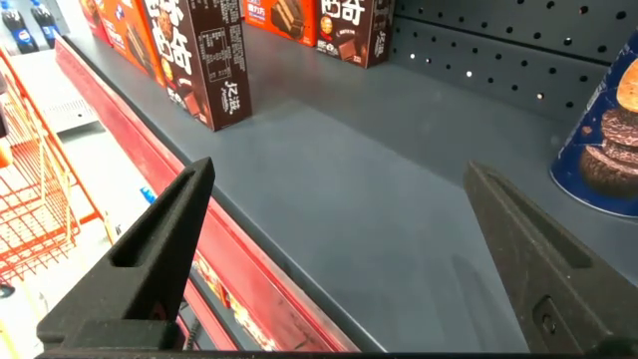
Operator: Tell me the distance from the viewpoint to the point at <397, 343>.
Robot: approx. 16.5 centimeters
